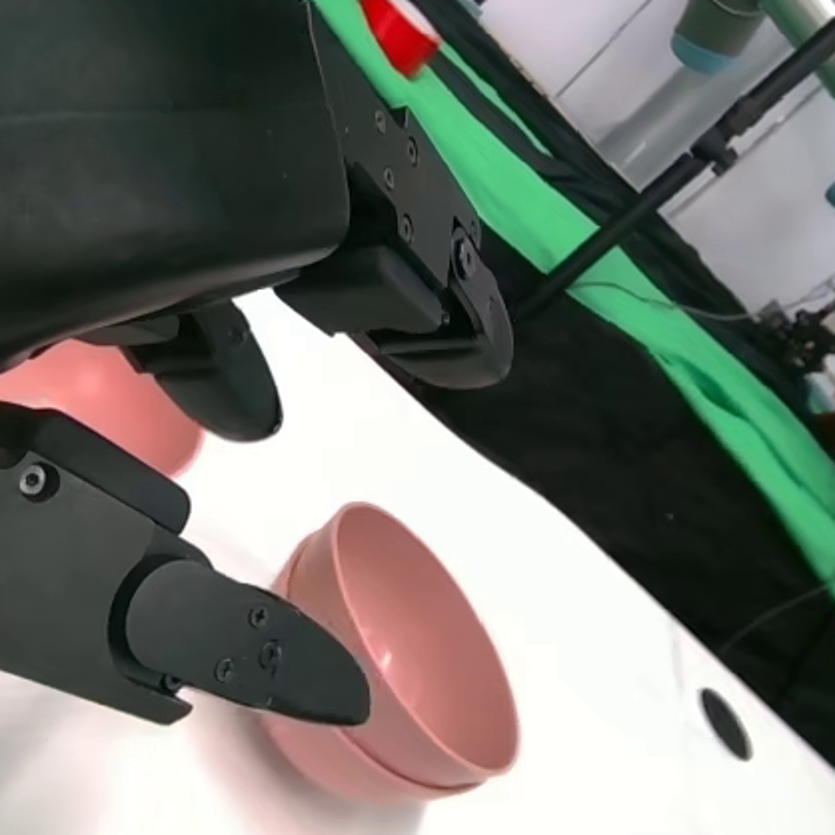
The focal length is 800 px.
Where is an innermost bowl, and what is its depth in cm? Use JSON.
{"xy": [426, 640], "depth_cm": 35.3}
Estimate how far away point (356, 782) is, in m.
0.27
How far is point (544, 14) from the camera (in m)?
1.66
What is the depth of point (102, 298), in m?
0.07
